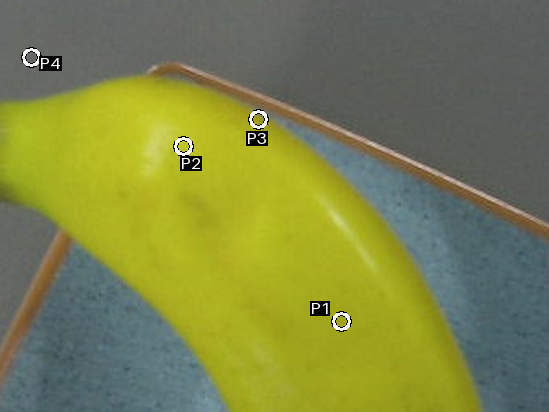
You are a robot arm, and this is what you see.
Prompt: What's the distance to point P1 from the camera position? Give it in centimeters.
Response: 12.0 centimetres

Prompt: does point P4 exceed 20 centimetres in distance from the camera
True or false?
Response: true

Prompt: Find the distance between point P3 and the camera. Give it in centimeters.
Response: 13.7 centimetres

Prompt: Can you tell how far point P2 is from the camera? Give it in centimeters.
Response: 13.1 centimetres

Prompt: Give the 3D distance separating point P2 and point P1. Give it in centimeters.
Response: 4.0 centimetres

